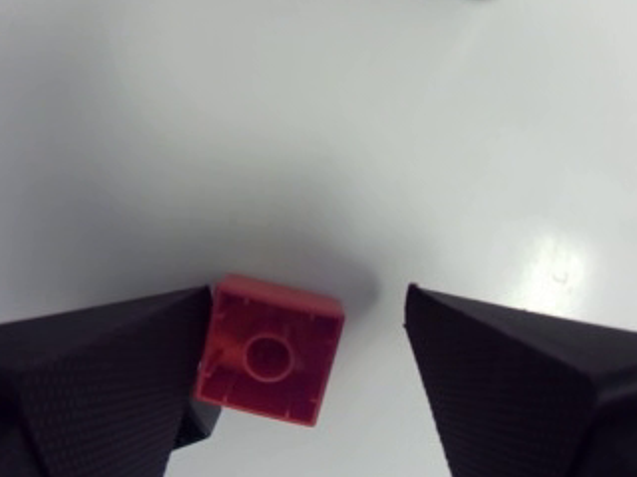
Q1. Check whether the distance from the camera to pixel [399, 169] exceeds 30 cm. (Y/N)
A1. N.

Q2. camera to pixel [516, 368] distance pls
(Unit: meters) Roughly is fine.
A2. 0.07 m.

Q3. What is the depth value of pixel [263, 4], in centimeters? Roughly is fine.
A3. 12 cm.

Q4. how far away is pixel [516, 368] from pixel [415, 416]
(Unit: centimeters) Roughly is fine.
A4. 8 cm.

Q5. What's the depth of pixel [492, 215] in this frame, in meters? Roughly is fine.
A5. 0.13 m.

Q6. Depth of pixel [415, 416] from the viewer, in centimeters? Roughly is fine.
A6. 13 cm.

